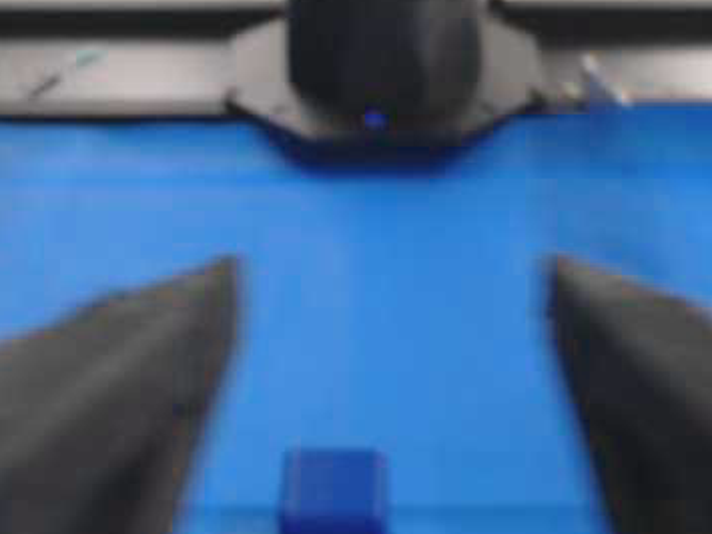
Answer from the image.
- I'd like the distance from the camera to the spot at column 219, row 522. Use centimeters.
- 53.5 centimeters, roughly.
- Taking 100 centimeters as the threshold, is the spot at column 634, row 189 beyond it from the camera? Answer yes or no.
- no
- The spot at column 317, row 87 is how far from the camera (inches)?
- The camera is 31.0 inches from the spot at column 317, row 87.
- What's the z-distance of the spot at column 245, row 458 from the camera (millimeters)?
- It's 568 millimeters away.
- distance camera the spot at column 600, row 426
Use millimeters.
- Roughly 143 millimeters from the viewpoint.
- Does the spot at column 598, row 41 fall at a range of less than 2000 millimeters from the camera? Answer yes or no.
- yes
